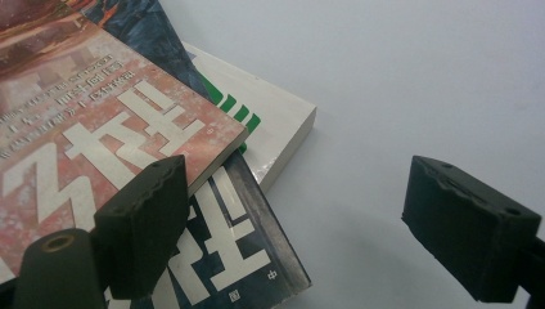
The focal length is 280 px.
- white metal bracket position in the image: not visible
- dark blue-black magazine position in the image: [238, 245]
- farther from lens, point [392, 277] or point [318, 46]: point [318, 46]
